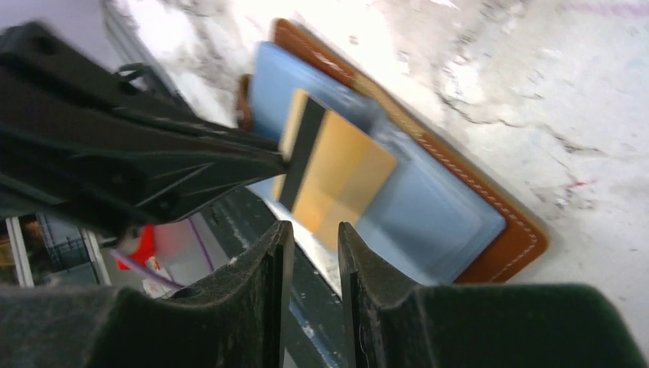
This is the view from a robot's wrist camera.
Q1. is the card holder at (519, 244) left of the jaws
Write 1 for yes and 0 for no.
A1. 0

